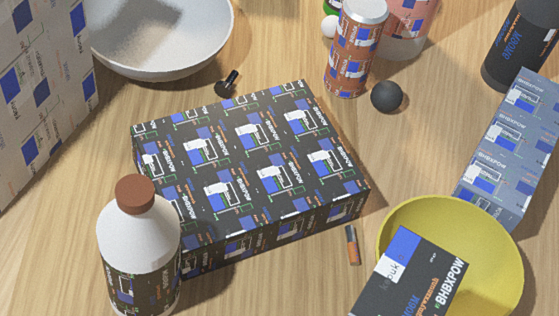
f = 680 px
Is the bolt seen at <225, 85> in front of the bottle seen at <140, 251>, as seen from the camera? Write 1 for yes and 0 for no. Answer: 0
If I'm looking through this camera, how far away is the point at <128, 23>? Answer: 86.5 cm
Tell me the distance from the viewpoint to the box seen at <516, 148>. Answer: 74.4 cm
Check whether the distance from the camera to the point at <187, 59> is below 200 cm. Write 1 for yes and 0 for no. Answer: 1
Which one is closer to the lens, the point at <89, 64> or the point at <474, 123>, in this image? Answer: the point at <89, 64>
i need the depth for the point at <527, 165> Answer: 73.2 cm
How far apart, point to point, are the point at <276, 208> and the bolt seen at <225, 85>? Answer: 20.2 cm
